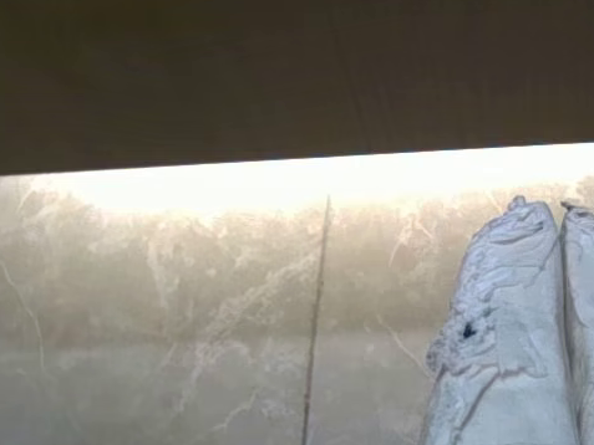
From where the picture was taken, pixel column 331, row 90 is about 622 mm away.
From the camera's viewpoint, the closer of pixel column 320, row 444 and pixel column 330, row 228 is pixel column 320, row 444.
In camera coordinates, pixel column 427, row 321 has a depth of 807 mm.
